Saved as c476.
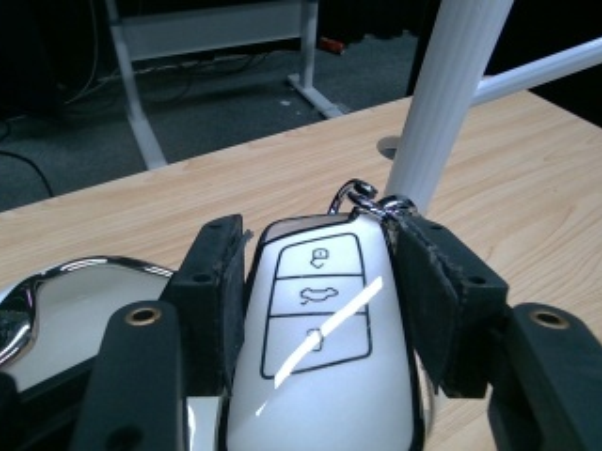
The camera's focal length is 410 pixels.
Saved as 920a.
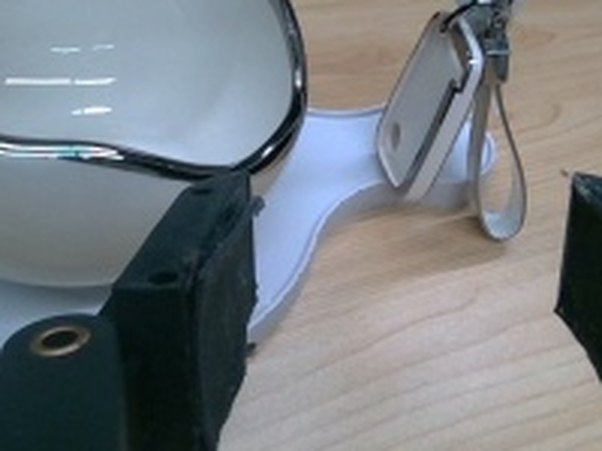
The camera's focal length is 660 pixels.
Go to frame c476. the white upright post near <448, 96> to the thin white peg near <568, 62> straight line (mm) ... 36
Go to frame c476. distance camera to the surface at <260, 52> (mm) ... 2079
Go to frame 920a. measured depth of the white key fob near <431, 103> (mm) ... 237
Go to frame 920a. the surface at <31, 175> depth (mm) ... 151
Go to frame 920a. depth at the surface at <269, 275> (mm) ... 232
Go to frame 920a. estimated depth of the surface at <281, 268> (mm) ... 235
